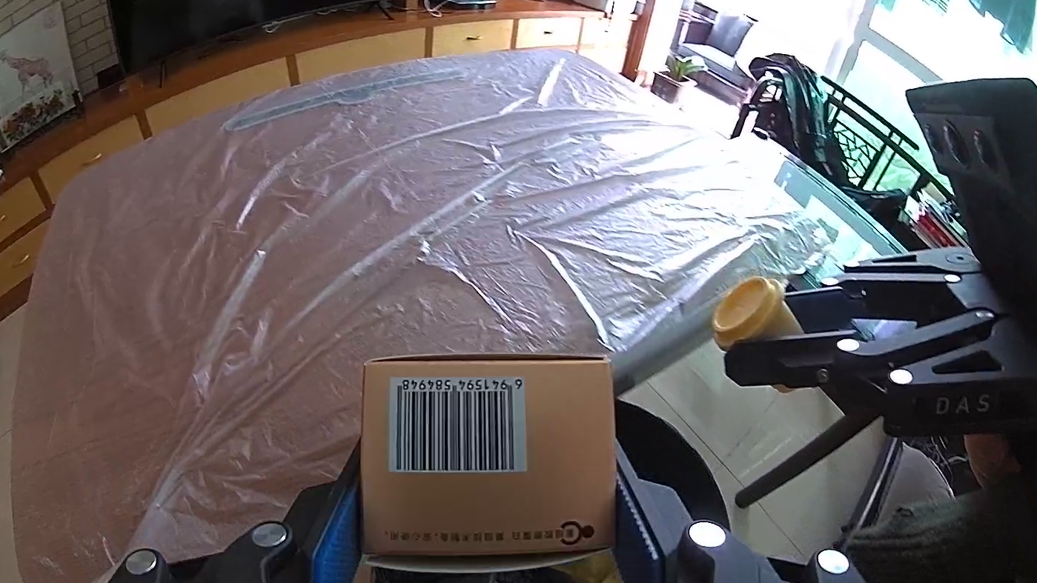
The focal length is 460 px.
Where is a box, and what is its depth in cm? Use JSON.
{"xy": [482, 455], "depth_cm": 8.2}
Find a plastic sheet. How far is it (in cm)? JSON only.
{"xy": [219, 281], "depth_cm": 23.5}
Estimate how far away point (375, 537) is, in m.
0.079
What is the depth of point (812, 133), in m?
1.380
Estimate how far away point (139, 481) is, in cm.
15.9
